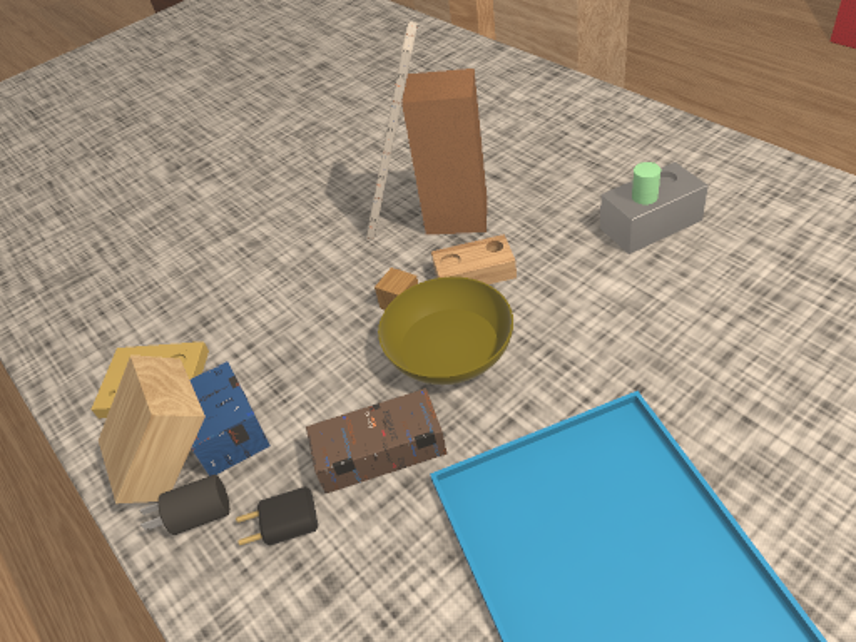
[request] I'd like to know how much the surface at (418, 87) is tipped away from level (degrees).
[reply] 0°
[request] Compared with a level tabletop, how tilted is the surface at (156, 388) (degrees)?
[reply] 41°
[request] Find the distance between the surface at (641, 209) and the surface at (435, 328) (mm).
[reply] 218 mm
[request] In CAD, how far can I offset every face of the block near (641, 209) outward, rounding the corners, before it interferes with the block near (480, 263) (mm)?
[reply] 96 mm
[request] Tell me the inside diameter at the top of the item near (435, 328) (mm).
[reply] 112 mm
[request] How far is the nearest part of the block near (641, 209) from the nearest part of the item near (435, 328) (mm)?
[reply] 141 mm
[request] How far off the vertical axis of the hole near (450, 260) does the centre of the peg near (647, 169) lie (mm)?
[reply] 189 mm
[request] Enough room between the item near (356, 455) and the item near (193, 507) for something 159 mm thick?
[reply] No
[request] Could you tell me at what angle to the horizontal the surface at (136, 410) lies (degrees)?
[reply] 49°
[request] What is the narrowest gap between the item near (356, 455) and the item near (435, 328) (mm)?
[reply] 11 mm
